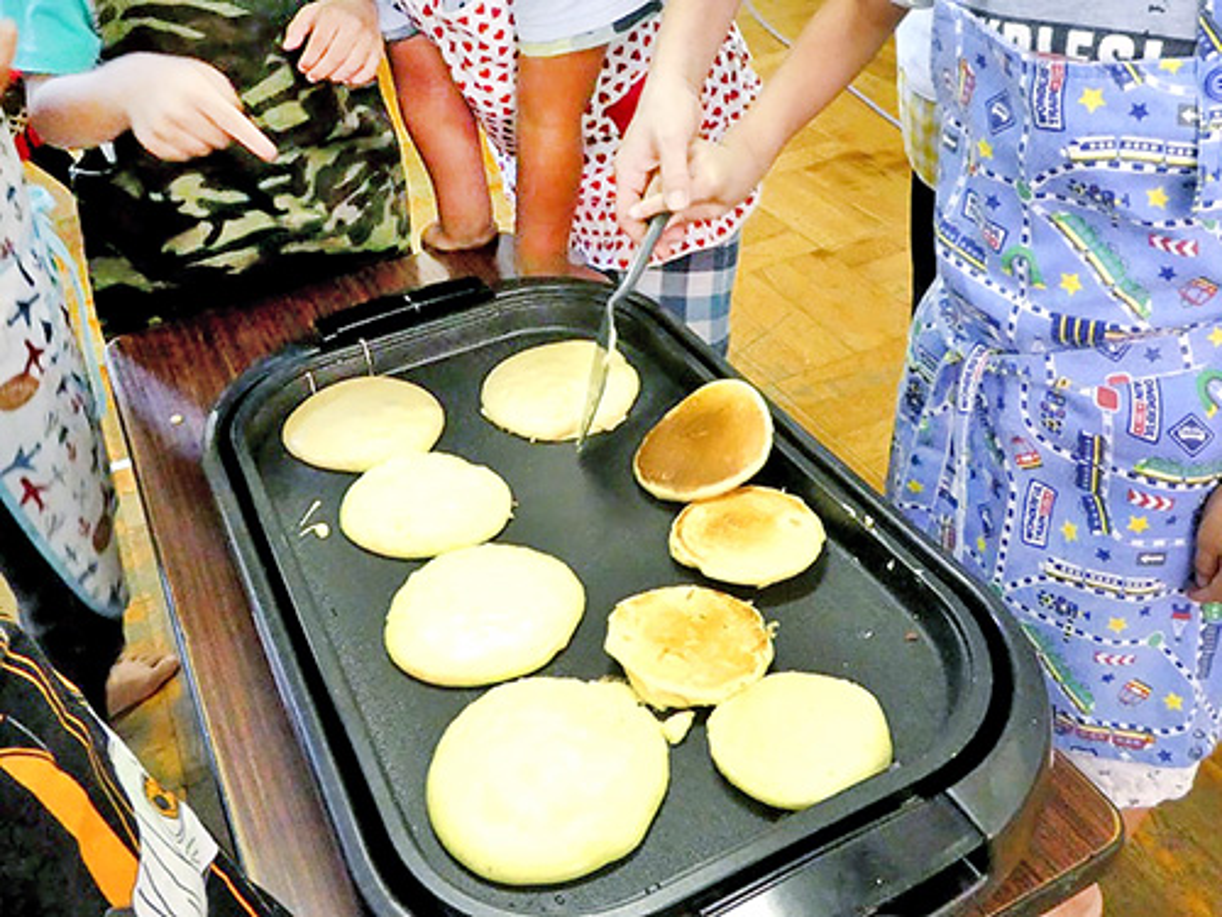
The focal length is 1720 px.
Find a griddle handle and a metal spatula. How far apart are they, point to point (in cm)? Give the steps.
Griddle handle: at (399, 311), depth ≈ 108.1 cm
Metal spatula: at (609, 326), depth ≈ 102.2 cm
Gap across the image ≈ 13.3 cm
Depth gap = 108.1 - 102.2 = 5.9 cm
Distance = √(gap across the image² + depth gap²) = √(13.3² + 5.9²) = 14.5 cm
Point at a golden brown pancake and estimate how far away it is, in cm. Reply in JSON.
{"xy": [546, 781], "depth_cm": 83.1}
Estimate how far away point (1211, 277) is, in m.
0.897
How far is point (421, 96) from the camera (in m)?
1.164
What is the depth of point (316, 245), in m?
1.171
